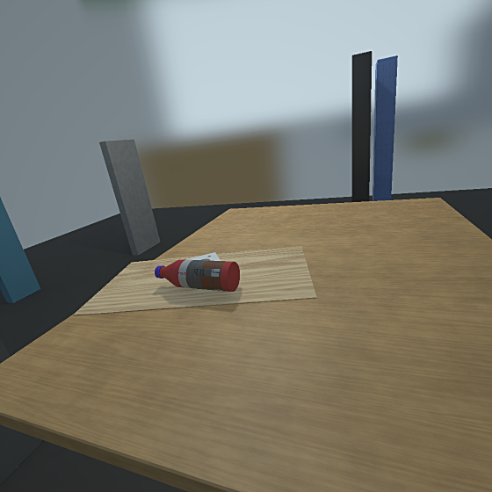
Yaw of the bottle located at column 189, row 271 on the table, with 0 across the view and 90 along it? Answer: 22°.
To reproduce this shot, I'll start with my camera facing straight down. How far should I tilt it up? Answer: 70°.
